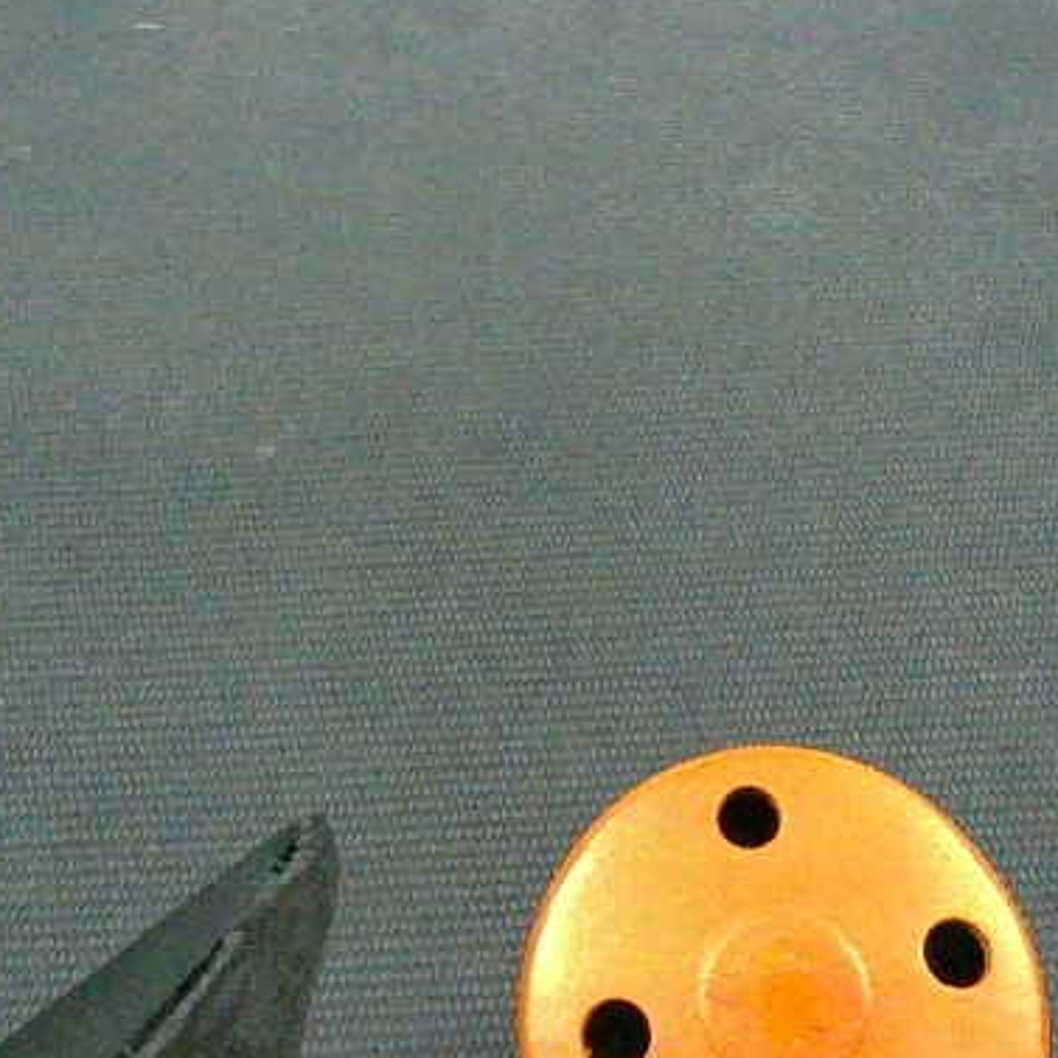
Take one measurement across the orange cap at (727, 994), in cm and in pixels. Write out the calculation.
True span ≈ 4.2 cm
Endpoints: (523, 994), (1042, 994)
Span in pixels = 1042 - 523 = 519 px
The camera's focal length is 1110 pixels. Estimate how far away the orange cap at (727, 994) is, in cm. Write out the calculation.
Depth = focal length × true span / span in pixels = 1110 × 4.2 / 519 = 9.0 cm
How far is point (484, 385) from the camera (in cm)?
21.6
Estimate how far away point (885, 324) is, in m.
0.223
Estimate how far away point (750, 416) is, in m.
0.211
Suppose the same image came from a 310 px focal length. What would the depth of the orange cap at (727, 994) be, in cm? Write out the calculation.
Depth = focal length × true span / span in pixels = 310 × 4.2 / 519 = 2.5 cm
